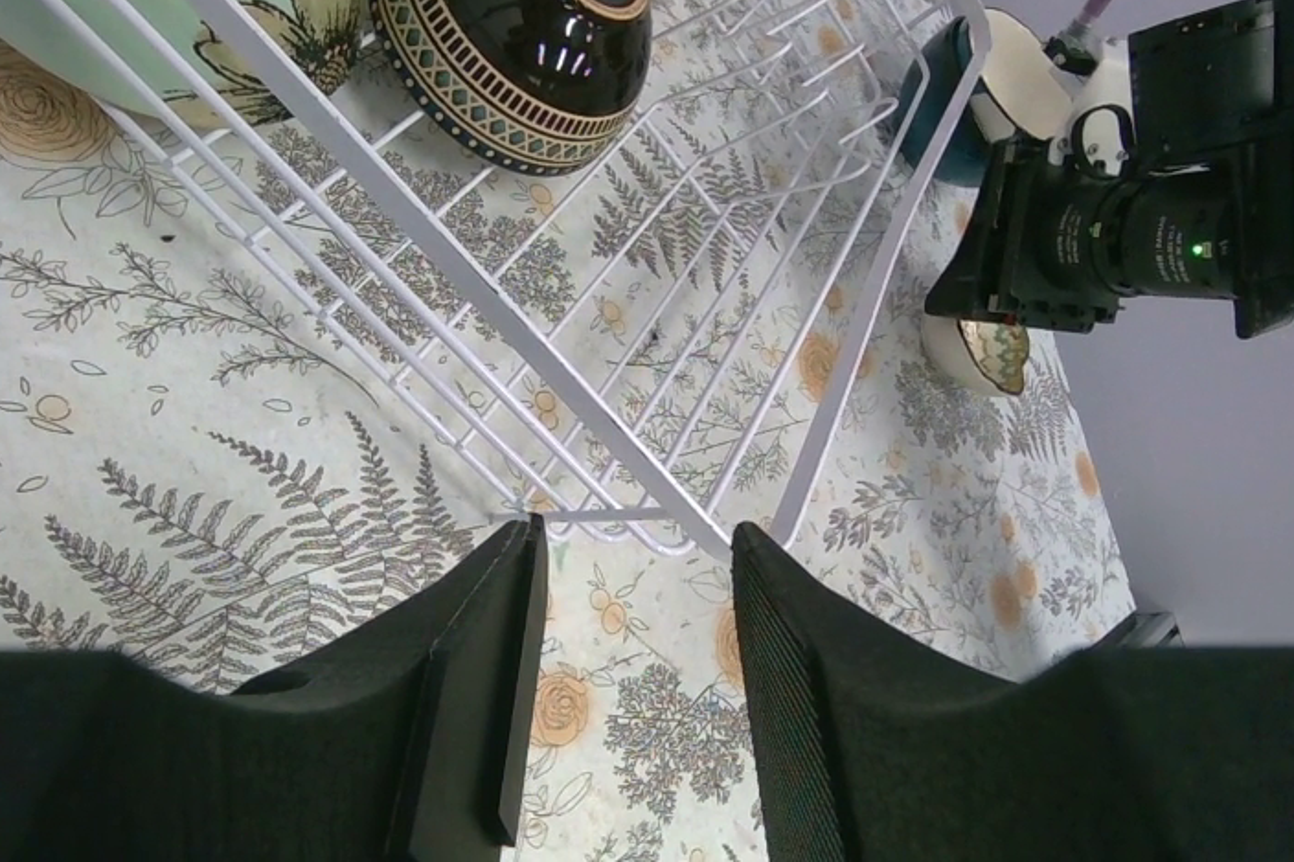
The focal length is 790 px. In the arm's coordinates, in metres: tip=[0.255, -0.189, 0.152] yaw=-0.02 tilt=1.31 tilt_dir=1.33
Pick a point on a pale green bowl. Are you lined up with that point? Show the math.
Pale green bowl: pixel (318, 39)
Where the gripper would land if lowered straight down: (348, 606)
Gap right in the picture ≈ -0.052 m
Gap up in the picture ≈ 0.157 m
Picture right, in the arm's axes = (cos(yaw), sin(yaw)) = (cos(-0.02), sin(-0.02)) = (1.000, -0.020)
Picture up, in the arm's axes = (-sin(yaw), cos(yaw)) = (0.020, 1.000)
Move = gap right × picture right + gap up × picture up = -0.052 × (1.000, -0.020) + 0.157 × (0.020, 1.000) = (-0.049, 0.158) m
Target = tip + move = (0.255, -0.189) + (-0.049, 0.158) = (0.206, -0.031) m
Distance to move = √((-0.049)² + 0.158²) = 0.165 m
Lined up (within 0.02 m)? 0.165 ≥ 0.02, so no
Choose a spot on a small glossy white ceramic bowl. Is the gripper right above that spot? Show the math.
Small glossy white ceramic bowl: pixel (964, 342)
Where the gripper would land if lowered straight down: (348, 606)
Gap right in the picture ≈ 0.353 m
Gap up in the picture ≈ 0.194 m
Picture right, in the arm's axes = (cos(yaw), sin(yaw)) = (cos(-0.02), sin(-0.02)) = (1.000, -0.020)
Picture up, in the arm's axes = (-sin(yaw), cos(yaw)) = (0.020, 1.000)
Move = gap right × picture right + gap up × picture up = 0.353 × (1.000, -0.020) + 0.194 × (0.020, 1.000) = (0.357, 0.187) m
Target = tip + move = (0.255, -0.189) + (0.357, 0.187) = (0.612, -0.002) m
Distance to move = √(0.357² + 0.187²) = 0.403 m
Lined up (within 0.02 m)? 0.403 ≥ 0.02, so no
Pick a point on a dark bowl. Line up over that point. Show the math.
Dark bowl: pixel (519, 54)
Where the gripper would land if lowered straight down: (348, 606)
Gap right in the picture ≈ 0.006 m
Gap up in the picture ≈ 0.178 m
Picture right, in the arm's axes = (cos(yaw), sin(yaw)) = (cos(-0.02), sin(-0.02)) = (1.000, -0.020)
Picture up, in the arm's axes = (-sin(yaw), cos(yaw)) = (0.020, 1.000)
Move = gap right × picture right + gap up × picture up = 0.006 × (1.000, -0.020) + 0.178 × (0.020, 1.000) = (0.010, 0.178) m
Target = tip + move = (0.255, -0.189) + (0.010, 0.178) = (0.265, -0.011) m
Distance to move = √(0.010² + 0.178²) = 0.178 m
Lined up to begin with (within 0.02 m)? 0.178 ≥ 0.02, so no
